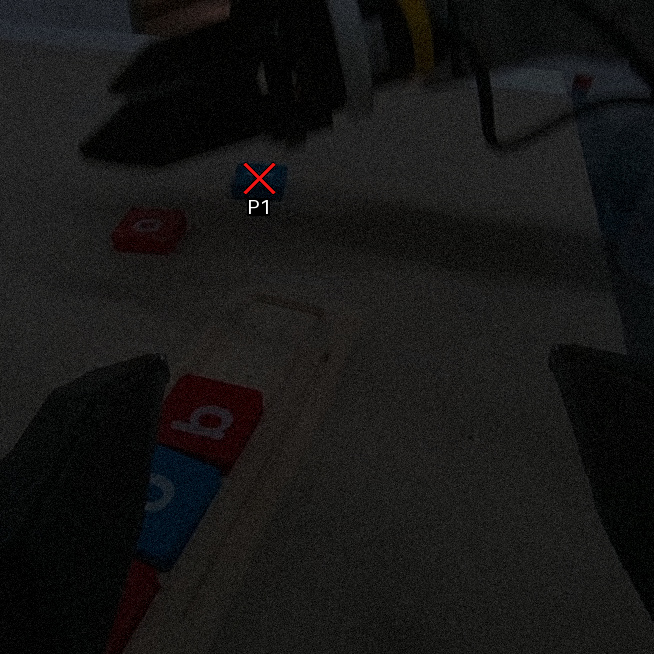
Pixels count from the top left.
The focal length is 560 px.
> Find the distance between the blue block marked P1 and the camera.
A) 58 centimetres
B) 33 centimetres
B)
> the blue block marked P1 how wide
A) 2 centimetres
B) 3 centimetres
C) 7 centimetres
B)
